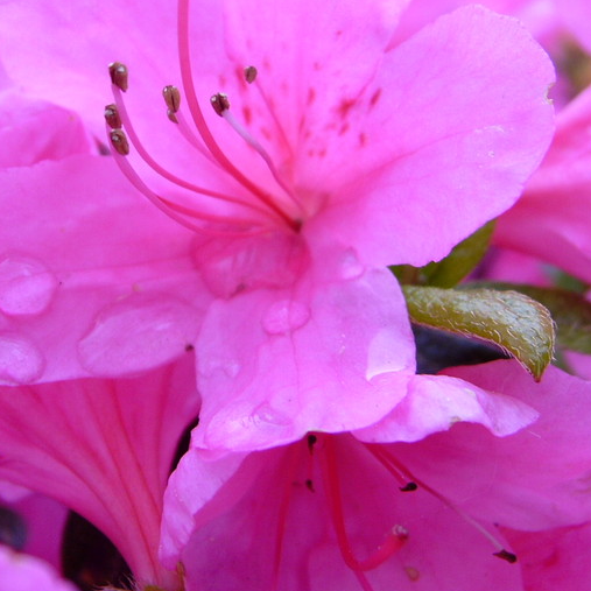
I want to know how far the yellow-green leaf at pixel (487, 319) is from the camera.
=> The yellow-green leaf at pixel (487, 319) sits about 117 millimeters away.
